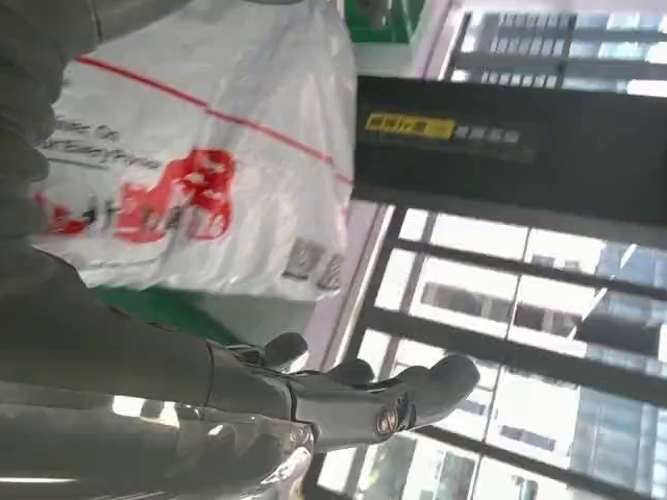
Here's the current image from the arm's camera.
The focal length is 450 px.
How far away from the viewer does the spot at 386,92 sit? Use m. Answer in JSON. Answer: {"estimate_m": 0.512}
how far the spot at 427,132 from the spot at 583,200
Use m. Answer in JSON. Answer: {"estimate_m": 0.168}
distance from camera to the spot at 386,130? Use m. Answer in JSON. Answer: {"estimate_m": 0.487}
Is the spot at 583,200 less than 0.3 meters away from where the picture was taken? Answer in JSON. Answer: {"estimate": false}
